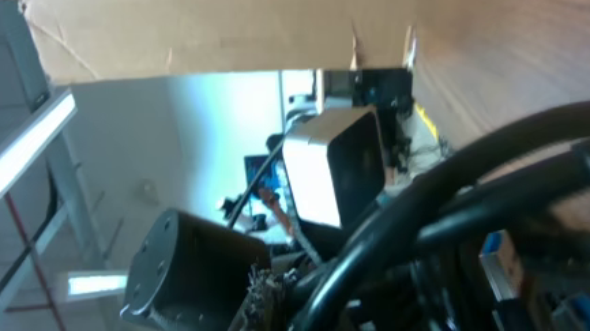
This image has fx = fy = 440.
Of the two, the spot at <7, 264> and the spot at <297, 60>, the one nearest the camera is the spot at <297, 60>.
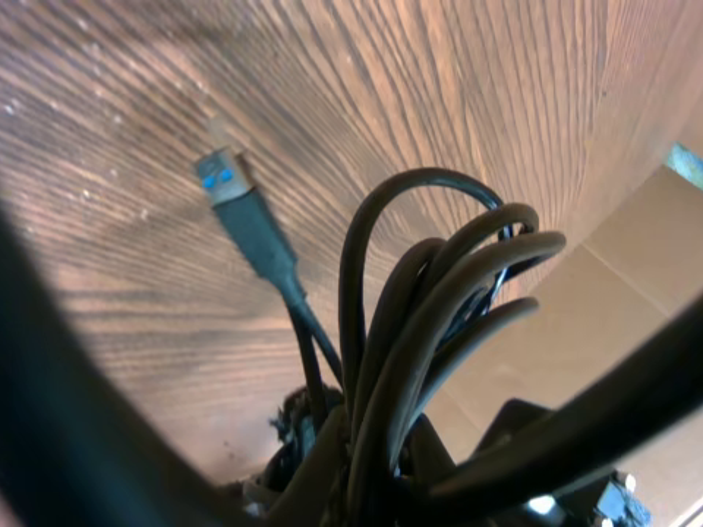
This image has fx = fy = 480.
Of the two, the spot at <103, 316> and the spot at <87, 116>, the one nearest the camera is the spot at <87, 116>.
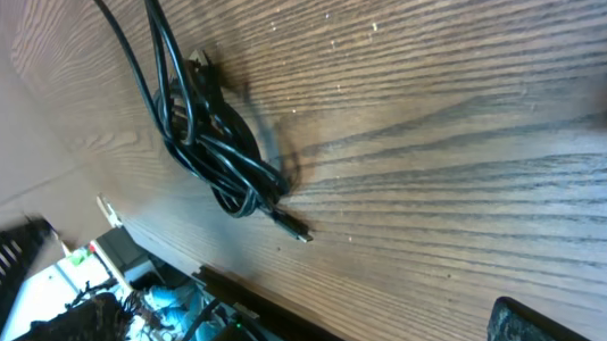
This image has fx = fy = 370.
Of the two, the spot at <148, 179> and the spot at <117, 267>, the one nearest the camera is the spot at <148, 179>.
